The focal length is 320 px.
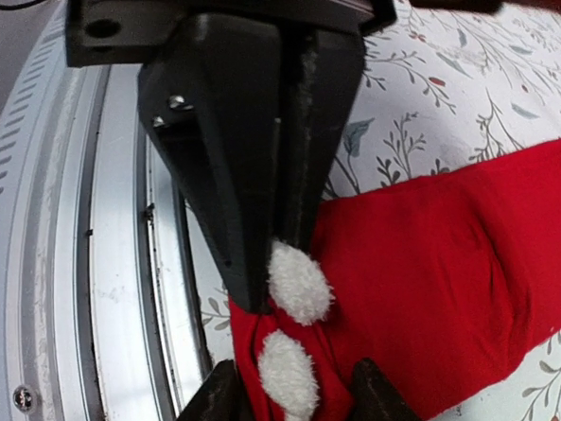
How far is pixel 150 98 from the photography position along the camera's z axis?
88 millimetres

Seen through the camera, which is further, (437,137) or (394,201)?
(437,137)

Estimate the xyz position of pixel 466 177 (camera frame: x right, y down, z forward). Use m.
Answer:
(0.080, -0.014, 0.123)

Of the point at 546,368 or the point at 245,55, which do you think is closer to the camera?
the point at 245,55

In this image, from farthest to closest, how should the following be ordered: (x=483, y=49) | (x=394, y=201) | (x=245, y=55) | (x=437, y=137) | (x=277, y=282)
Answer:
(x=483, y=49), (x=437, y=137), (x=394, y=201), (x=277, y=282), (x=245, y=55)

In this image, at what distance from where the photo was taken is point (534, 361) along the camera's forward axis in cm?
9.5

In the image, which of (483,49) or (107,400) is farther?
(483,49)

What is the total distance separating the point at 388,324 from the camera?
9.5cm

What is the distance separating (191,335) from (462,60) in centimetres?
23.5

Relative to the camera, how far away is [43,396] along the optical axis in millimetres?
86

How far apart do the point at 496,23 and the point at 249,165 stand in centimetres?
32.1

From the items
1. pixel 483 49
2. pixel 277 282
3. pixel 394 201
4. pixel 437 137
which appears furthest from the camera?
pixel 483 49

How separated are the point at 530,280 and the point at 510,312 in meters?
0.016

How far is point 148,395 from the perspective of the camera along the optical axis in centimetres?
9.3

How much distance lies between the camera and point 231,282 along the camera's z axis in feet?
0.306

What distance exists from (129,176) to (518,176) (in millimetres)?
186

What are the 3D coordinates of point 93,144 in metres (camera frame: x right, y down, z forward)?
(-0.096, -0.034, 0.144)

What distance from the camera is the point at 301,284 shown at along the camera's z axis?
0.277 ft

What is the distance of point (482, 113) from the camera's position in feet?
0.528

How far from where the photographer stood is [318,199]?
89 mm

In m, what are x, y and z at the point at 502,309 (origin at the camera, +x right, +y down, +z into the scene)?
(0.081, 0.037, 0.095)

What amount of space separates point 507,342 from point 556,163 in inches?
4.48
